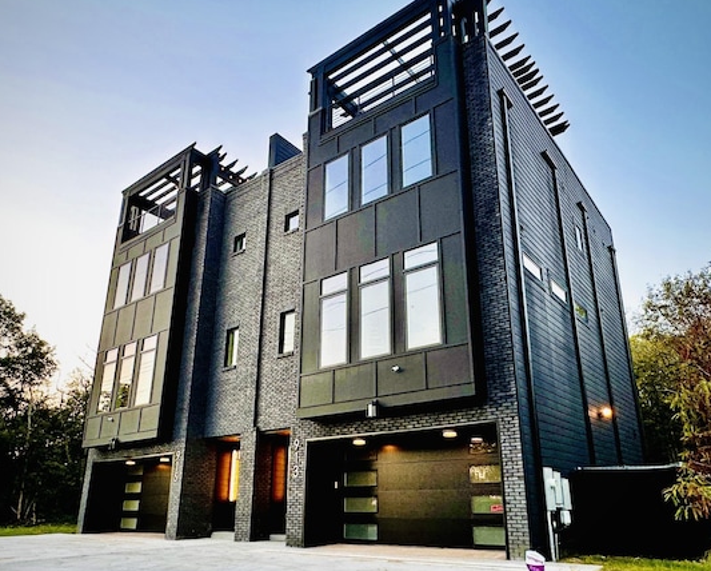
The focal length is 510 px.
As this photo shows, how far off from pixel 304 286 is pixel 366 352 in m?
2.70

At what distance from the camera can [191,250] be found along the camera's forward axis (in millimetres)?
16629

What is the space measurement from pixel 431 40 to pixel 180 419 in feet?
39.4

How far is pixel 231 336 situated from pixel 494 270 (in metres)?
8.55

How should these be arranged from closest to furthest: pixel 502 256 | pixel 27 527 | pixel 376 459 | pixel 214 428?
pixel 502 256 → pixel 376 459 → pixel 214 428 → pixel 27 527

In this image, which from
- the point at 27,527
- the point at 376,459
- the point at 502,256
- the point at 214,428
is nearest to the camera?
the point at 502,256

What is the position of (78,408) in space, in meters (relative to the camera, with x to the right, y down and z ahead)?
(-14.06, 6.25, 25.69)

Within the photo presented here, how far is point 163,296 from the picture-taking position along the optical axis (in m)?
16.1

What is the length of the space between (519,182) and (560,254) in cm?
304

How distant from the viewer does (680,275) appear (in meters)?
22.8

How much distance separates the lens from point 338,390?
1071 cm

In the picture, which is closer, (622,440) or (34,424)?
(622,440)

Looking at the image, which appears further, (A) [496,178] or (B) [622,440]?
(B) [622,440]

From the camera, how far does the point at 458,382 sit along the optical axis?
352 inches

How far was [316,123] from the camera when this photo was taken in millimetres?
13798

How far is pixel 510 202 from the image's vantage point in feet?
34.3

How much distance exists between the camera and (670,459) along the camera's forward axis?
24.7m

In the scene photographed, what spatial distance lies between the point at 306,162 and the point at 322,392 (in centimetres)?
639

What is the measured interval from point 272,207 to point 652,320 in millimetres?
19712

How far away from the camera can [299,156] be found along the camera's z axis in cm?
1498

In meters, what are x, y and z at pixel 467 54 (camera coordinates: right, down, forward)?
(2.53, -5.23, 11.54)

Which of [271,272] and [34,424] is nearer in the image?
[271,272]

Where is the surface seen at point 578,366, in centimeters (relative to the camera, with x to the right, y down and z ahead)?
(543, 197, 1236)
